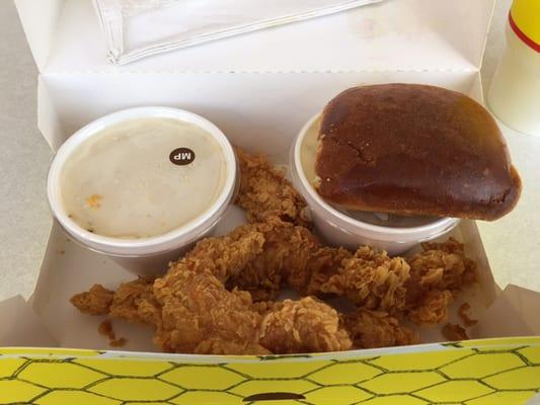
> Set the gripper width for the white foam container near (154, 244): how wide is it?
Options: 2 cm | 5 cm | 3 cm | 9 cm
9 cm
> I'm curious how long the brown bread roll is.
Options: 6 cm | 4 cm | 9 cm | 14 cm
9 cm
